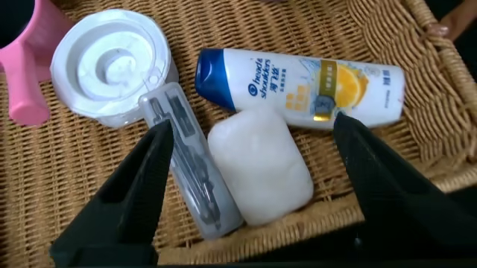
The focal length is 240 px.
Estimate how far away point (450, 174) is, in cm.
14.6
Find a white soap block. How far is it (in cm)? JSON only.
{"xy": [261, 167], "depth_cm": 17.9}
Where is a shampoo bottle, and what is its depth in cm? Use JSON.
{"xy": [298, 82], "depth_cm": 18.8}
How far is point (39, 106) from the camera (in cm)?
16.8
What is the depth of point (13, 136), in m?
0.235
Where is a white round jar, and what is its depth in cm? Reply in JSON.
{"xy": [111, 63], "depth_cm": 21.7}
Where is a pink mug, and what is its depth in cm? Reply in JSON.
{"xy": [21, 82], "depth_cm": 17.3}
